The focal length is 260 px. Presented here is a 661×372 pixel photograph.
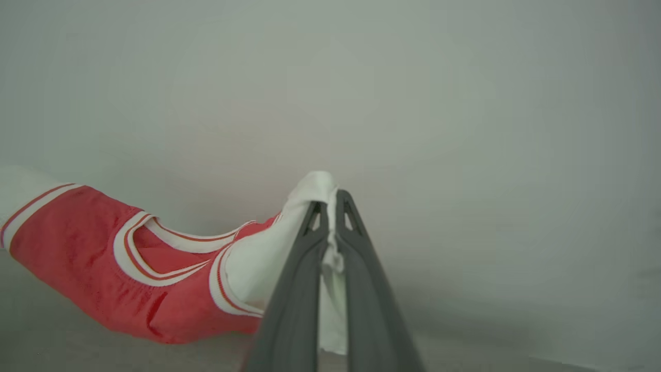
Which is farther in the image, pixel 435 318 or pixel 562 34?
pixel 435 318

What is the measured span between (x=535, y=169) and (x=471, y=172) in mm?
70

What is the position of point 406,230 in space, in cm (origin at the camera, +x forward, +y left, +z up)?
(36.8, -11.1, -6.8)

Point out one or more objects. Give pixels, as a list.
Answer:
- garment (103, 258)

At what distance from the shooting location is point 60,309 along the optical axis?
0.30 meters

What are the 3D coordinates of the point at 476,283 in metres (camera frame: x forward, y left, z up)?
(0.390, -0.230, -0.157)

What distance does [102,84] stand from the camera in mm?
320

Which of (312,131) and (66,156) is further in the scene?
(66,156)

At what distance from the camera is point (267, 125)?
31.4 cm

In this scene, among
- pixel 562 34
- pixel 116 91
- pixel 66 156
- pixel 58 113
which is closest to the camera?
pixel 562 34

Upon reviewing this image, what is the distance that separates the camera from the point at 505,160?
28.7cm

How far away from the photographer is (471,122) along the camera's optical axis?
271 millimetres

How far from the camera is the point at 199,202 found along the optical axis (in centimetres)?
40.9

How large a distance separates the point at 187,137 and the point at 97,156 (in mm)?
187

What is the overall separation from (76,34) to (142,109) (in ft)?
0.36

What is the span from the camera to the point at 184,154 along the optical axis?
0.36 meters

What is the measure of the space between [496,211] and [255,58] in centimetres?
34.8

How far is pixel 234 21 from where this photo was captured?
0.26 m
